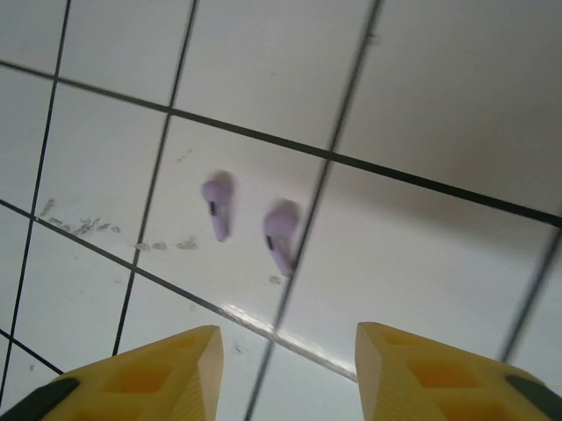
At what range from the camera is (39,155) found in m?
0.245

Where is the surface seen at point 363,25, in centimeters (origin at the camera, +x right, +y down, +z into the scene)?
(3.8, -8.8, 16.0)

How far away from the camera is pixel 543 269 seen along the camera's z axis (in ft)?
0.457

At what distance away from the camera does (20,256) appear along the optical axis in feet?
0.848

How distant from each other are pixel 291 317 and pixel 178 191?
0.315 feet

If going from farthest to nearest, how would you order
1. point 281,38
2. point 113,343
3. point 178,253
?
point 113,343
point 178,253
point 281,38

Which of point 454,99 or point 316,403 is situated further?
point 316,403

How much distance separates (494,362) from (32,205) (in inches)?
11.46

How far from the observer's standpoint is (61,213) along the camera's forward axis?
240 millimetres

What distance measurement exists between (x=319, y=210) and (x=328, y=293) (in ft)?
0.137

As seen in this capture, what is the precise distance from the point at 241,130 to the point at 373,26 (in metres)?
0.081

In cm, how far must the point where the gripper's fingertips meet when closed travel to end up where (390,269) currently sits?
8.4

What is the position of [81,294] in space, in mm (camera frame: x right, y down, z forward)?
(-137, 55, 237)

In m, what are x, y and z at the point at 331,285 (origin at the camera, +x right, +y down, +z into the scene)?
(0.025, 0.035, 0.172)

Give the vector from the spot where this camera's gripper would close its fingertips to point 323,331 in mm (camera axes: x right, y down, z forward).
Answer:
(20, 25, 82)

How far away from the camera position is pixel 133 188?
0.215 m

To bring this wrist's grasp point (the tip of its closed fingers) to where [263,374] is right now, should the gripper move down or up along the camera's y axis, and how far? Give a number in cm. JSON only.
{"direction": "down", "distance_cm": 5.3}

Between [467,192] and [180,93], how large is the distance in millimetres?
159

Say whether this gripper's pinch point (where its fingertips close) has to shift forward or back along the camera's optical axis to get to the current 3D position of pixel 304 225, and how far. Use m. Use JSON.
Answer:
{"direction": "forward", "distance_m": 0.082}

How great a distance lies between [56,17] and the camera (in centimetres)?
23.1

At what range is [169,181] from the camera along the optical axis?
204mm

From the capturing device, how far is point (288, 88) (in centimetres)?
17.5

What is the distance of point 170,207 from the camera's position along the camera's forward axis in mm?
205

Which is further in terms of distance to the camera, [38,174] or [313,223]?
[38,174]

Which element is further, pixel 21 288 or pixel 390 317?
pixel 21 288

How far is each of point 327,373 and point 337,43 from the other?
0.533ft

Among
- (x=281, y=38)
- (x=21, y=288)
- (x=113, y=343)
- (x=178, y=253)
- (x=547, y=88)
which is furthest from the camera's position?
(x=21, y=288)
